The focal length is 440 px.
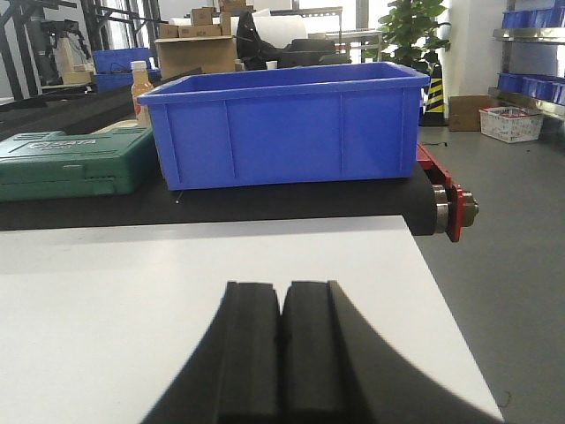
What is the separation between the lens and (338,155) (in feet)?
2.473

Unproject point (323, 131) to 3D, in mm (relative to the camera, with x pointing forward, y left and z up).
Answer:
(740, -72, 113)

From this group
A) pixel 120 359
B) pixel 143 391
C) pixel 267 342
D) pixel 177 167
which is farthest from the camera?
pixel 177 167

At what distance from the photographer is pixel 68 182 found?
79.5 cm

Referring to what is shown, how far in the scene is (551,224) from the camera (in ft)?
7.352

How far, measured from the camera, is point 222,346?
0.293 ft

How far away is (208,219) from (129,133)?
312 mm

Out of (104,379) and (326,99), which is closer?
(104,379)

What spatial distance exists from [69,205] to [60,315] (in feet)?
1.057

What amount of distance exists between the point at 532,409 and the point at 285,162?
1.066 m

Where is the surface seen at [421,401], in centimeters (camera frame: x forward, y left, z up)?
(7.2, -2.3, -3.3)

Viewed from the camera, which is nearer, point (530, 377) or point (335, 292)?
point (335, 292)

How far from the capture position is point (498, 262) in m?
1.957

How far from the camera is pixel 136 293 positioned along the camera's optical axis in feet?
1.848

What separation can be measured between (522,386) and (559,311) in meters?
0.449

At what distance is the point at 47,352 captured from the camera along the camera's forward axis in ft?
1.528

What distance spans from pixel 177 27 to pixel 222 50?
30.9 centimetres

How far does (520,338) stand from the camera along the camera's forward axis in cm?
150.4

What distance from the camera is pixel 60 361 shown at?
45.0 cm

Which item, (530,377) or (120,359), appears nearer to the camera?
(120,359)

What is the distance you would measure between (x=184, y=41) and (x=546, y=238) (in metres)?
2.226

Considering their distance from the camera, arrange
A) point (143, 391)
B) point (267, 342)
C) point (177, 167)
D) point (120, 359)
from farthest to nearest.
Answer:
point (177, 167), point (120, 359), point (143, 391), point (267, 342)

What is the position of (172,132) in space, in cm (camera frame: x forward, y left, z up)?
(75.4, 18.5, 11.4)
